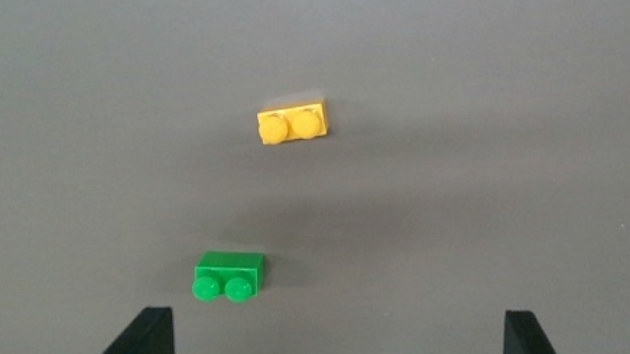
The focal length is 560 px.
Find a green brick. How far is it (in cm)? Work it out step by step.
Position in the image: (233, 276)
Edges: (196, 275), (262, 278)
Span in pixels = √((262 - 196)² + (278 - 275)²) = 66 px
True span ≈ 6.5 cm
Distance = focal length × true span / span in pixels = 560 × 6.5 / 66 = 55.2 cm
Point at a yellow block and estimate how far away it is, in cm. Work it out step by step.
Position in the image: (304, 122)
Edges: (258, 129), (325, 117)
Span in pixels = √((325 - 258)² + (129 - 117)²) = 68 px
True span ≈ 6.4 cm
Distance = focal length × true span / span in pixels = 560 × 6.4 / 68 = 52.7 cm
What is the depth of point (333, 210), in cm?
59.2
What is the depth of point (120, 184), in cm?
57.9
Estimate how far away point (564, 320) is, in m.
0.623
